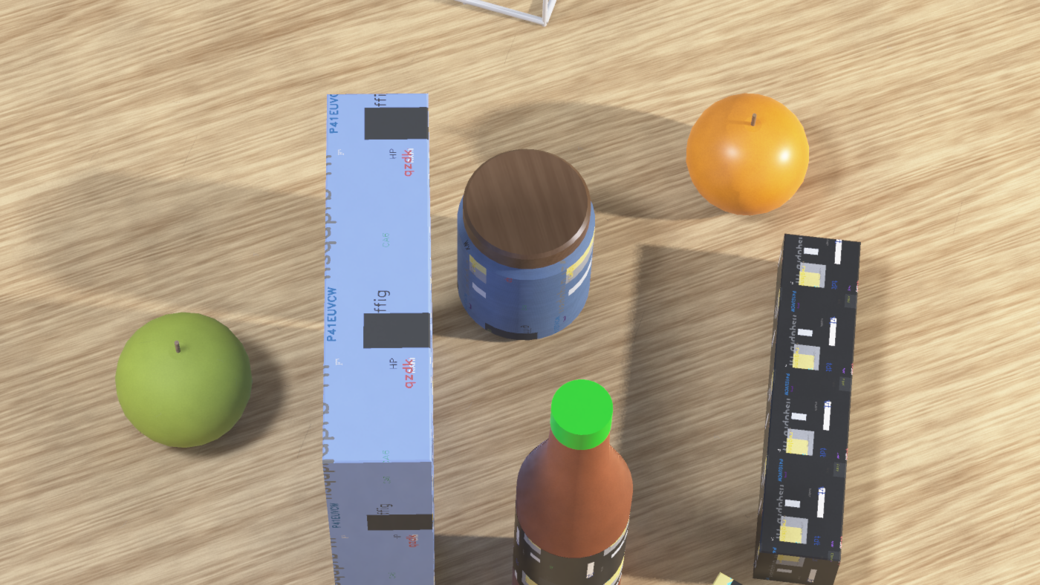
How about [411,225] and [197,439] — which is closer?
[411,225]

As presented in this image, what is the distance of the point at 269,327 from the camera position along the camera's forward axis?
1584 mm

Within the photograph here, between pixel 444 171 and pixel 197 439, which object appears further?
pixel 444 171

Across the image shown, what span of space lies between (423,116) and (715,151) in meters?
0.291

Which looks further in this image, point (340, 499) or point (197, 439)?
point (197, 439)

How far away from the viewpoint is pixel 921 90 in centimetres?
167.2

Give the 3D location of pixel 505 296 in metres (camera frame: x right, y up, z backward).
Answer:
(-0.008, -0.002, -1.533)

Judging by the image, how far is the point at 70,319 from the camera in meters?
1.584

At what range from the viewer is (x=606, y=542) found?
1.388 metres

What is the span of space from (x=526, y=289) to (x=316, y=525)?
17.8cm

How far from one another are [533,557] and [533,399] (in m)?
0.171

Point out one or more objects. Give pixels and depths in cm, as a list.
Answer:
- bottle (573, 497): 135.2 cm

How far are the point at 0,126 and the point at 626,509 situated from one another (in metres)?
0.504

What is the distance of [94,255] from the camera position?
1.605m

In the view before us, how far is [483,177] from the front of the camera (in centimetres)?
152.1

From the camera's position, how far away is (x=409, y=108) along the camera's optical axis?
134.0 cm

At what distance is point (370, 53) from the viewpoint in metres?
1.677

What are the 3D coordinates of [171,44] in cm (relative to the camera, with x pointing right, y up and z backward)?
(-21.6, 15.4, -167.7)
